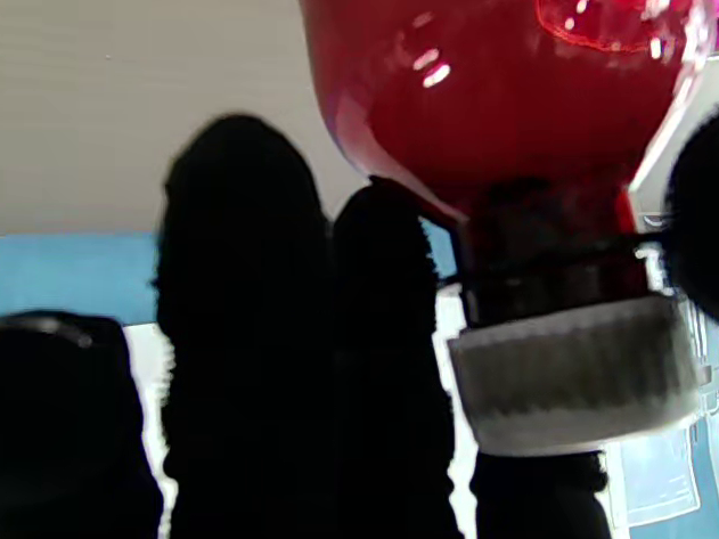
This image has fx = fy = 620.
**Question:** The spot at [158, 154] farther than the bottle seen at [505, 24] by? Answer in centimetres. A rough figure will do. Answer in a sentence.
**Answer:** Taking the bottle seen at [505, 24] as the reference, the spot at [158, 154] is farther away by 25 cm.

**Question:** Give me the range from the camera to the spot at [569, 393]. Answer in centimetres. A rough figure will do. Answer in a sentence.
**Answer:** From where the picture was taken, the spot at [569, 393] is about 8 cm away.

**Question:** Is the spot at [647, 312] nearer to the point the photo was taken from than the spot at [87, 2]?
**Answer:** yes

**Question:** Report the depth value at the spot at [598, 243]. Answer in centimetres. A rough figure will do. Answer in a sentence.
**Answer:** Seen from the camera, the spot at [598, 243] lies at a depth of 8 cm.

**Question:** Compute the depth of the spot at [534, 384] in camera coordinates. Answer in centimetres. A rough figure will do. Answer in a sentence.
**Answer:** In camera coordinates, the spot at [534, 384] has a depth of 8 cm.

